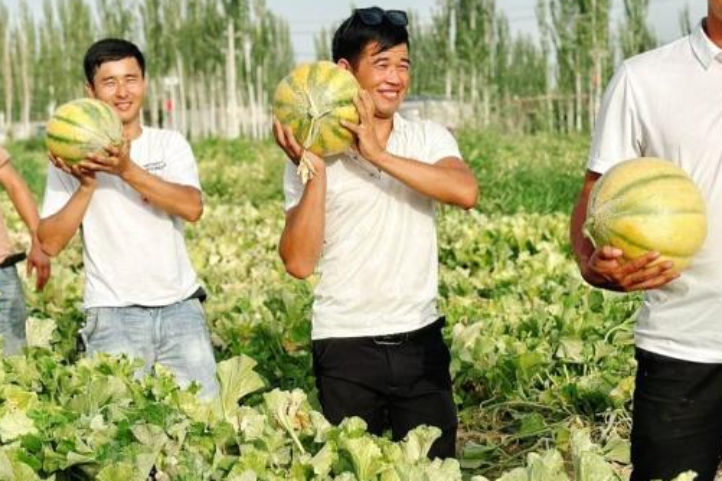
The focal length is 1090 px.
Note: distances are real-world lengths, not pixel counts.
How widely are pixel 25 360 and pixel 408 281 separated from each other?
3.99 ft

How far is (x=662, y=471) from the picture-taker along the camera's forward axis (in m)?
2.91

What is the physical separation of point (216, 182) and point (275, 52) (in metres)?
33.1

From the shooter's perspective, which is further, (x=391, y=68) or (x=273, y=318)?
(x=273, y=318)

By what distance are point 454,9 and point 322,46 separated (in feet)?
50.6

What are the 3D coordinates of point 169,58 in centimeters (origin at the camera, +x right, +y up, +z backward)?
(-674, 641, -3804)

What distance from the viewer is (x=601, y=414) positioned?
199 inches

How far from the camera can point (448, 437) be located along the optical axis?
3.71 m

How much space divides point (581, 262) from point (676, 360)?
1.14 feet

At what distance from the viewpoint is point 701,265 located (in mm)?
2725

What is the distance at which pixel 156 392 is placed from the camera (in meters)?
3.05

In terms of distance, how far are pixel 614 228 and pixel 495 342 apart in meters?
2.91

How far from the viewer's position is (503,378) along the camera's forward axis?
536 cm

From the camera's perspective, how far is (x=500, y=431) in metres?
5.28

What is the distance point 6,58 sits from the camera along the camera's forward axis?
1777 inches

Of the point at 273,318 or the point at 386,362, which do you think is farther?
the point at 273,318

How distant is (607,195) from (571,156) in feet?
58.7

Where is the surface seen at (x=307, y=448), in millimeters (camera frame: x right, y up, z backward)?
(-125, -486, -2575)

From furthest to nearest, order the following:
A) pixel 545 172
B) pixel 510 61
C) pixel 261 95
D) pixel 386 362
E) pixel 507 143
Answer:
pixel 510 61
pixel 261 95
pixel 507 143
pixel 545 172
pixel 386 362

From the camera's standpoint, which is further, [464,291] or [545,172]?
[545,172]

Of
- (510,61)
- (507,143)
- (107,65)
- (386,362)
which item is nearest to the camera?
(386,362)

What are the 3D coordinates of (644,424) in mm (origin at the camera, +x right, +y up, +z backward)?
(750, -484, -2893)

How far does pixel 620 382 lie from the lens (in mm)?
4896
